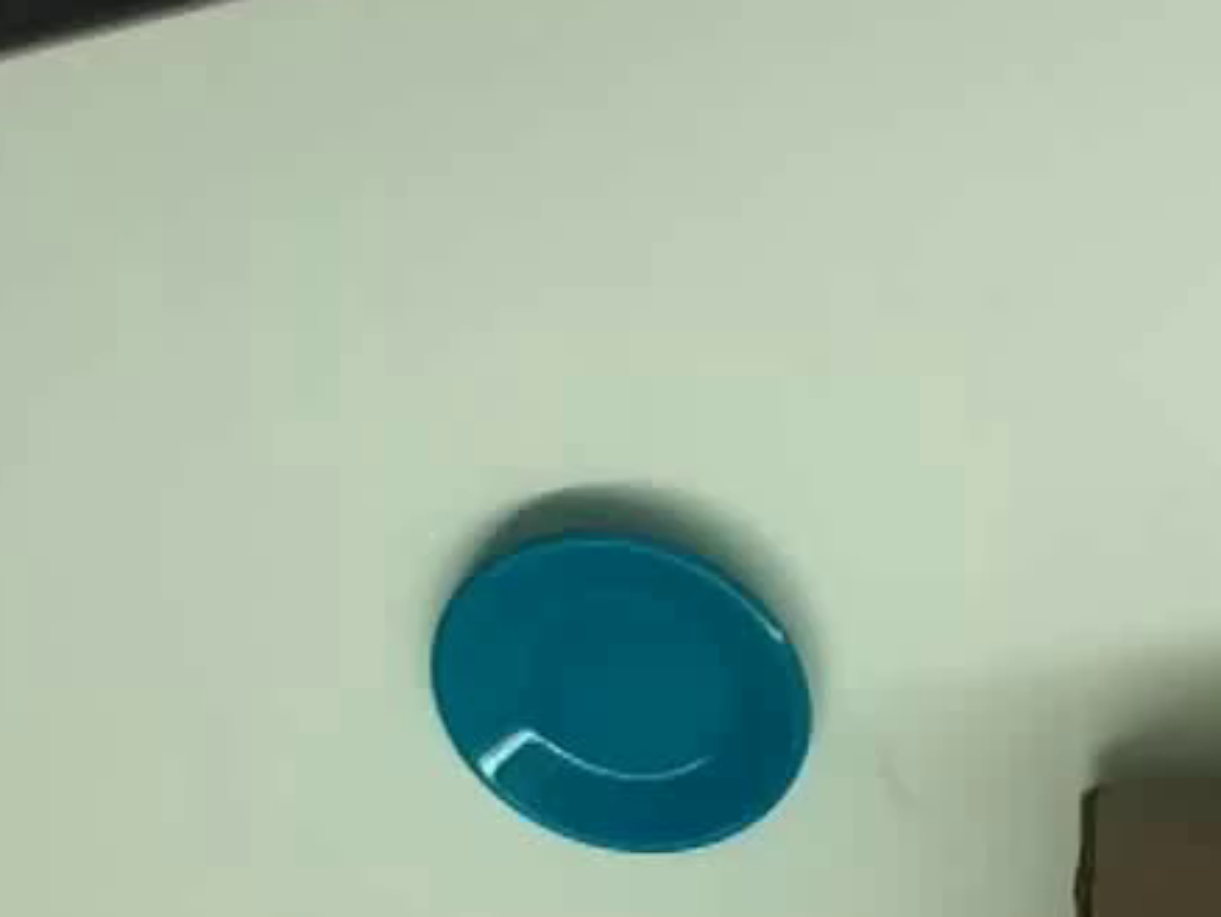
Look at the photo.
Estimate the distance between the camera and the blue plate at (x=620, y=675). Maybe 52.6 cm.
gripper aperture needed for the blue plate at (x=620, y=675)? 9.8 cm
